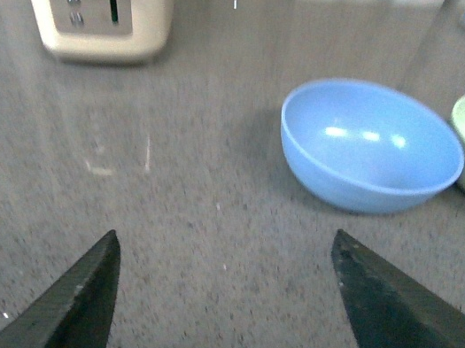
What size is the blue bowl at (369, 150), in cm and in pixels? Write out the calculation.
True span ≈ 13.4 cm
Opposite edges: (282, 139), (462, 155)
Apparent span = √((462 - 282)² + (155 - 139)²) = 181 px
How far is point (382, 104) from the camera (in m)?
0.317
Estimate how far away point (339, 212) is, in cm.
28.3
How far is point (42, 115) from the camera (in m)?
0.354
